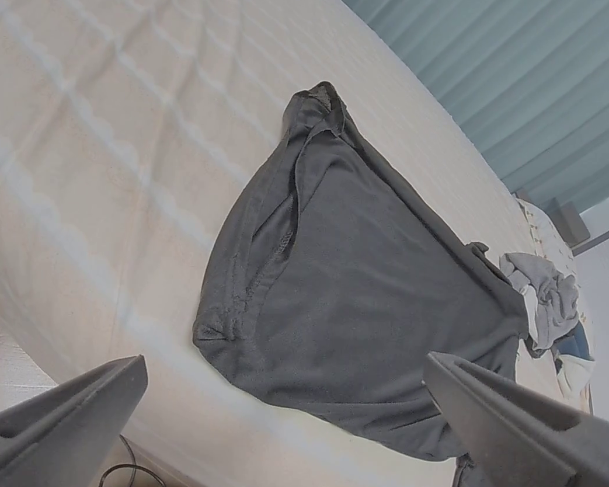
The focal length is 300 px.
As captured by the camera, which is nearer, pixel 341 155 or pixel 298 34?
pixel 341 155

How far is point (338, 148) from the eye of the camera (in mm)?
381

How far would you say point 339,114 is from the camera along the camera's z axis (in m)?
0.402

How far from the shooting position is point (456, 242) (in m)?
0.485

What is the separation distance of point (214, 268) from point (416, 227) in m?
0.316

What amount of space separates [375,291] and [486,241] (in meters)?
0.504

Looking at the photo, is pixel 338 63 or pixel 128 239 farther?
pixel 338 63

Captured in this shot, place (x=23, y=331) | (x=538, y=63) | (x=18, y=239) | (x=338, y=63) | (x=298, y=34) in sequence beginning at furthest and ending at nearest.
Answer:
(x=538, y=63) > (x=338, y=63) > (x=298, y=34) > (x=23, y=331) > (x=18, y=239)

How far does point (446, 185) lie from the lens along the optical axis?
25.35 inches

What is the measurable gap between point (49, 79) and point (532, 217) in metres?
1.667

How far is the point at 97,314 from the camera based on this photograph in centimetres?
15.5

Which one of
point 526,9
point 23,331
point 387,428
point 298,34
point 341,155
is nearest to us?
point 23,331

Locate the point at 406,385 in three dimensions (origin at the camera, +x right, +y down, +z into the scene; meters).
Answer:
(0.099, 0.139, 0.278)

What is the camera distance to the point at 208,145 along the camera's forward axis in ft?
0.838

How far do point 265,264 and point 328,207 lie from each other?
11.3 cm

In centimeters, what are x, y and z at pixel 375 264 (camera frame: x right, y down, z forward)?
(7.6, 2.3, 32.6)

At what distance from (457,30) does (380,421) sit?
1.684 m

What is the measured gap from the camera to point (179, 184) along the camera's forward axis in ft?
0.725

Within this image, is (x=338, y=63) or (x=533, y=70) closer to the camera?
(x=338, y=63)

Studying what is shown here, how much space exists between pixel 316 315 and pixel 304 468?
116 mm

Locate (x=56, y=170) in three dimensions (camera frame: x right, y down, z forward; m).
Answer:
(-0.165, -0.046, 0.161)

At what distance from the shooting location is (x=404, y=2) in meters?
1.213

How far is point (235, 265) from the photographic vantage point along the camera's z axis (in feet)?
0.704
